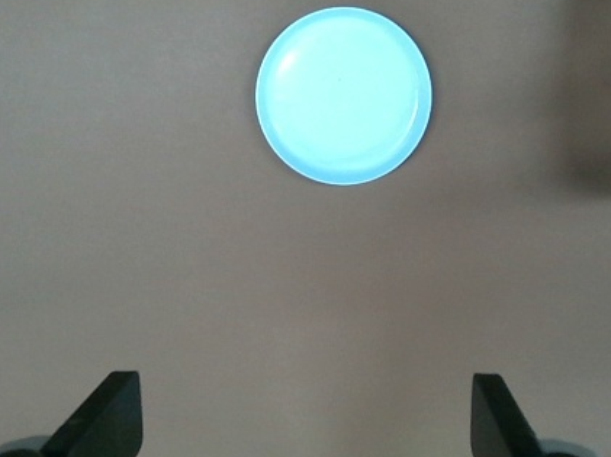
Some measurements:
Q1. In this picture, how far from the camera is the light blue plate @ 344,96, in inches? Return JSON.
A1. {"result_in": 23.8}

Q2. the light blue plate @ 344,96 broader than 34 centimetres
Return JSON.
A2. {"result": false}

